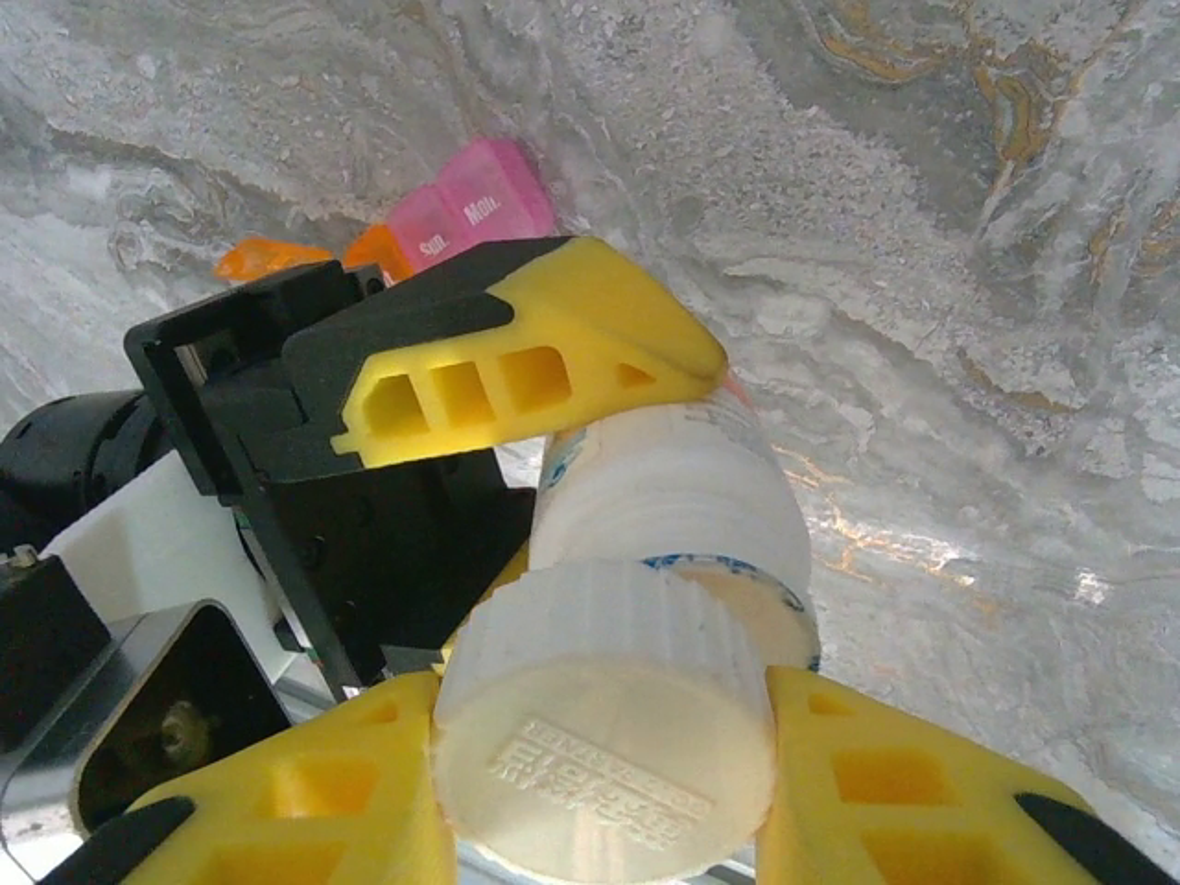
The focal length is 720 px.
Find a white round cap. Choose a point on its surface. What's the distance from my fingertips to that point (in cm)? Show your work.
Where the fingertips would meet: at (600, 716), depth ≈ 9.3 cm
White round cap: at (603, 742), depth ≈ 7.5 cm
Forward = object depth - fingertip depth = 7.5 - 9.3 = -1.8 cm
Right of the fingertips ≈ 0.0 cm
Down from the fingertips ≈ -0.4 cm
Straight-line distance = √(forward² + right² + down²) = √((-1.8)² + 0.0² + (-0.4)²) = 1.8 cm
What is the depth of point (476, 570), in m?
0.166
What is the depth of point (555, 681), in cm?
7.2
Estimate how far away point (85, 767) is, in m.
0.088
